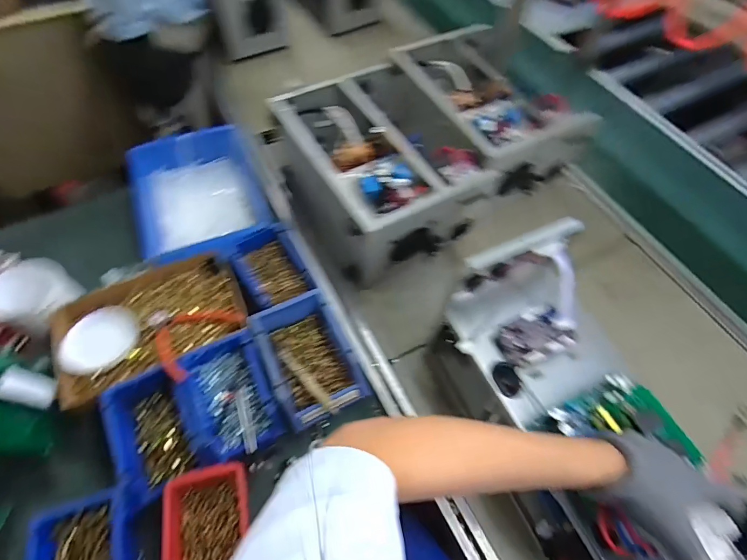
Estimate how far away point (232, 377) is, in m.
0.541
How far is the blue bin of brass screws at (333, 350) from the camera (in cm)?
60.7
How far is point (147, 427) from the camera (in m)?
0.517
